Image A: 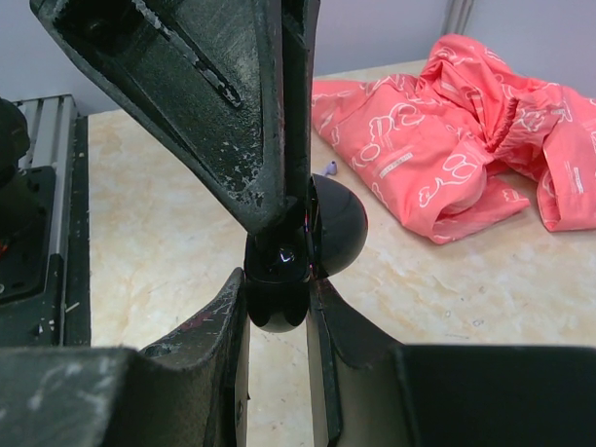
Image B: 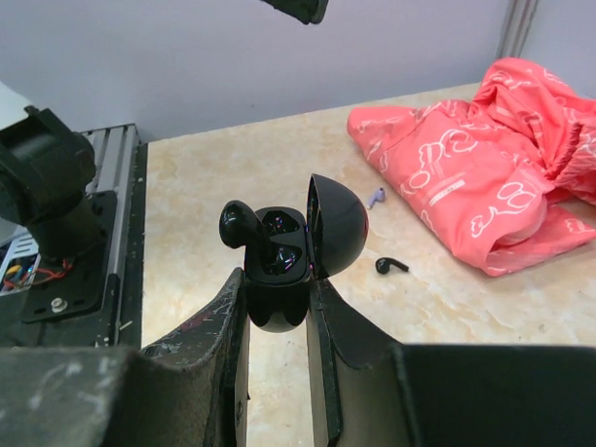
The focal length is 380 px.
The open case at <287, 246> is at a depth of 4.9 inches.
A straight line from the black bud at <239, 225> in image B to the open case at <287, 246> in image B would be 0.7 inches long.
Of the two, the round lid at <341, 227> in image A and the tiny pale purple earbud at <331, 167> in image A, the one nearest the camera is the round lid.
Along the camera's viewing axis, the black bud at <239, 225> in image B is 4.6 inches out.
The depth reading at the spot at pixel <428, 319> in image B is 13.3 inches.
